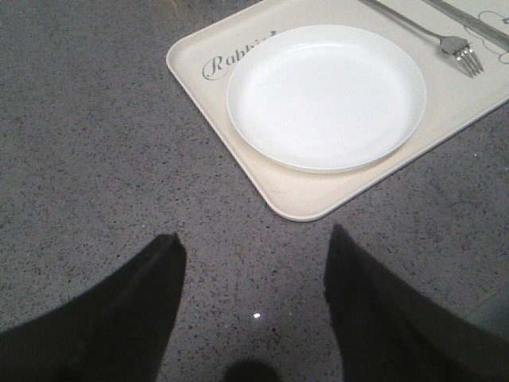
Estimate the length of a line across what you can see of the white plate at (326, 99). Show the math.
Actual span: about 18.2 cm
Opposite edges: (227, 99), (425, 99)
Span in pixels = 425 - 227 = 198 px
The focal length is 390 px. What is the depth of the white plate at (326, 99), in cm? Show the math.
Distance = focal length * actual span / span in pixels = 390 * 18.2 / 198 = 35.8 cm
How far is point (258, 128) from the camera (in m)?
0.37
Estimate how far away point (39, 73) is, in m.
0.46
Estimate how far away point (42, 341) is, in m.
0.07
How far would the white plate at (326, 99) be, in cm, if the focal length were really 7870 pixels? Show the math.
Distance = focal length * actual span / span in pixels = 7870 * 18.2 / 198 = 723.4 cm
